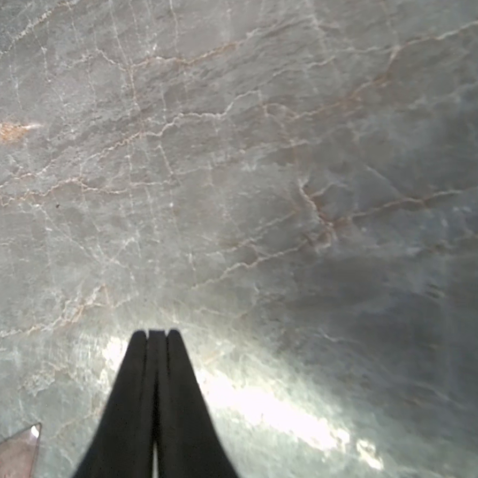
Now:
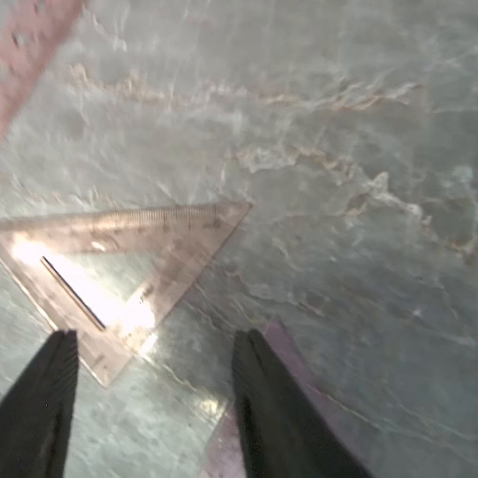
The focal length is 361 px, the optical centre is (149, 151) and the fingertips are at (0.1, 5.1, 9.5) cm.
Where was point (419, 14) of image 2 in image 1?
[85, 228]
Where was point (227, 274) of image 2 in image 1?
out of view
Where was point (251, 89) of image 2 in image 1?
[17, 326]
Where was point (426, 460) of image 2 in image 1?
out of view
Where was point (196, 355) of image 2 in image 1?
out of view
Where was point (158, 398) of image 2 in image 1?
out of view
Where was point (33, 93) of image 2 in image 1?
out of view
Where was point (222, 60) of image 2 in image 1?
out of view
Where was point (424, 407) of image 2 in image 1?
out of view
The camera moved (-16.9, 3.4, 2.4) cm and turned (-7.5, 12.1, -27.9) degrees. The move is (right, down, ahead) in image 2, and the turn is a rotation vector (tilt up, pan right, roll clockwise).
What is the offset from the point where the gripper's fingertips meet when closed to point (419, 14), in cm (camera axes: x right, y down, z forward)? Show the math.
In image 1: (85, 228)
Lens distortion: small
With the camera's turn undone = (85, 228) rotated by (7.5, -12.1, 27.9) degrees = (-13, 125)
Parallax in x = -13 - 419 = -432 px
Pixels from centre = -13 - 149 = -162 px
Depth = (focal length * move right - pixels from centre * move ahead) / parallax = (361 * (-16.9) - (-162) * 2.4) / (-432) = (-6100.9 - (-388.8)) / (-432) = -5712.1 / (-432) = 13.2 cm
Right of the camera ~ 9.9 cm
Down from the camera ~ -4.7 cm
From the fingertips = (right, down, depth) - fingertips = (9.9, -4.7, 13.2) - (0.1, 5.1, 9.5) = (9.8, -9.8, 3.7) cm
Between the fingers? no
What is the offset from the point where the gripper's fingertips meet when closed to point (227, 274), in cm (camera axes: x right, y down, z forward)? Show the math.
In image 1: out of view, so can't triangulate
Depth by eye ~ 13.7 cm
Right of the camera ~ 3.0 cm
Down from the camera ~ 4.4 cm
From the fingertips = (right, down, depth) - fingertips = (3.0, 4.4, 13.7) - (0.1, 5.1, 9.5) = (2.9, -0.7, 4.2) cm
Between the fingers? no
